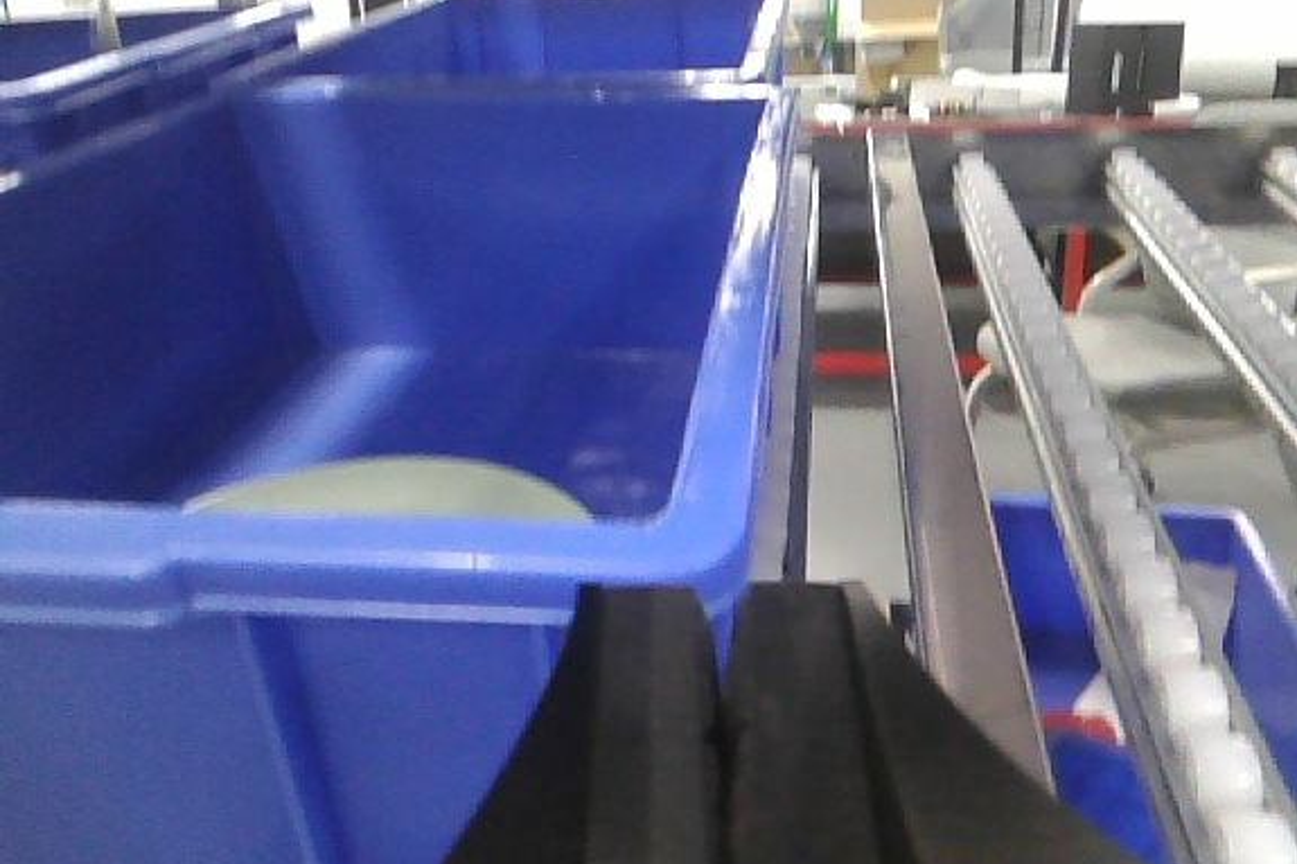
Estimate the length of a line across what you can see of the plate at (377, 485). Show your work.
Actual span ≈ 14.5 cm
Endpoints: (243, 482), (563, 490)
Span in the image = √((563 - 243)² + (490 - 482)²) = 320 px
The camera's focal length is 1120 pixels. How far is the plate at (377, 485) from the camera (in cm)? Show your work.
Depth = focal length × actual span / span in the image = 1120 × 14.5 / 320 = 50.8 cm
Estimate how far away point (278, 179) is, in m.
0.685
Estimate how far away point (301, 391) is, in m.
0.678
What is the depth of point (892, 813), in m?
0.084
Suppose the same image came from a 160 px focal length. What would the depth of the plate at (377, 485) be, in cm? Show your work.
Depth = focal length × actual span / span in the image = 160 × 14.5 / 320 = 7.2 cm
